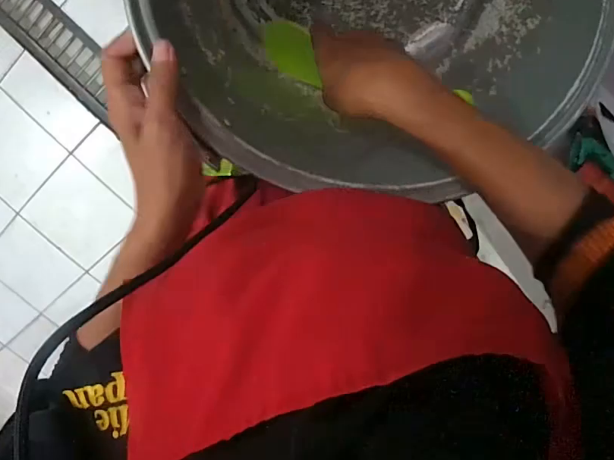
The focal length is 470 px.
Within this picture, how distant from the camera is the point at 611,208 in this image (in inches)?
10.99

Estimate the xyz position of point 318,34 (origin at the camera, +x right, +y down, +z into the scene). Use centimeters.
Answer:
(1.4, -16.3, 37.0)

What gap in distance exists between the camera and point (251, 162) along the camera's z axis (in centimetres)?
33.4

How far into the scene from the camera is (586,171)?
2.120 ft

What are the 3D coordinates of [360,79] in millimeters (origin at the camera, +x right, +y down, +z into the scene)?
(40, -103, 310)

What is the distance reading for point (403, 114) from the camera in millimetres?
301

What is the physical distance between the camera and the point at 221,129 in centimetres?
32.6

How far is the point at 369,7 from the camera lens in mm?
510

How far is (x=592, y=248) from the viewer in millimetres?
243

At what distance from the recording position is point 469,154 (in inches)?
11.53

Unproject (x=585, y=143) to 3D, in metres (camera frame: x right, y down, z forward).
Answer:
(0.443, -0.120, 0.628)

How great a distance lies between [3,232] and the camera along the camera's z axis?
1.293 metres
